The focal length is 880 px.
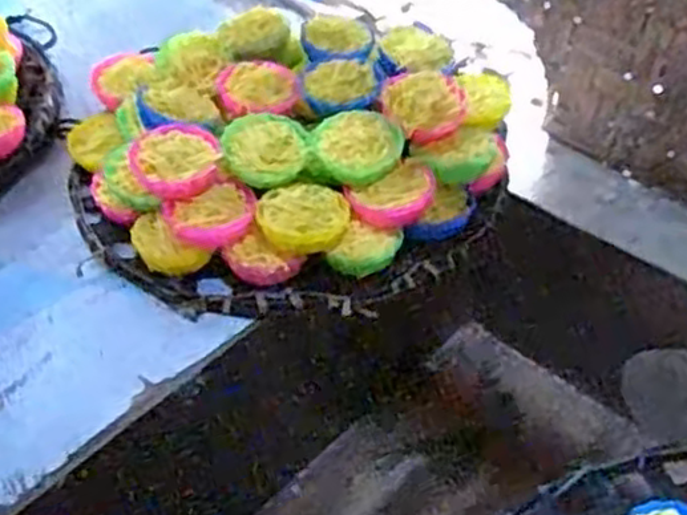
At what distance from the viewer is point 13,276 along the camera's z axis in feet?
2.022

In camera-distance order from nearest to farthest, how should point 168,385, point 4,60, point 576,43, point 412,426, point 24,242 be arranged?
point 168,385, point 24,242, point 4,60, point 412,426, point 576,43

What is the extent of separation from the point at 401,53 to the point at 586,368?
0.349 metres

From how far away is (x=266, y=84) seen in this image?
2.174 feet

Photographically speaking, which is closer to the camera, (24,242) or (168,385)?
(168,385)

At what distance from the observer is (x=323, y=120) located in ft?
2.058

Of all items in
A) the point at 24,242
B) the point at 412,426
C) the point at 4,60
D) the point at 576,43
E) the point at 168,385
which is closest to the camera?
the point at 168,385

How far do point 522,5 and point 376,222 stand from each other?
1.504 feet

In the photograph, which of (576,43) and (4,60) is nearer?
(4,60)

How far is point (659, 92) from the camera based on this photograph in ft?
2.873

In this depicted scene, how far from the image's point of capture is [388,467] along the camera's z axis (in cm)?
79.3

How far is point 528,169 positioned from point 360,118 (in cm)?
37.6

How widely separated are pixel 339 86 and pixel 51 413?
1.016 ft

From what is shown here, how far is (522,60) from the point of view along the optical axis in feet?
3.542

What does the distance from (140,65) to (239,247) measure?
202mm

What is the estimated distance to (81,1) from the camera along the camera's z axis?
35.18 inches

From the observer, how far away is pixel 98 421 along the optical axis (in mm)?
530

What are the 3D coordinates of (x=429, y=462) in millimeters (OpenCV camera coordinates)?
(76, 184, 799)

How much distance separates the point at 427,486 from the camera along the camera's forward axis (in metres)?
0.786

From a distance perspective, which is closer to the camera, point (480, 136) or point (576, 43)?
point (480, 136)

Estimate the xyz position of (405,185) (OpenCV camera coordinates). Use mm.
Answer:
(42, -50, 613)

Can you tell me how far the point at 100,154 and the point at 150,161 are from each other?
0.097m

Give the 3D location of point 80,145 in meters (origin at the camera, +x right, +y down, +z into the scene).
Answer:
(-0.209, -0.089, 0.681)
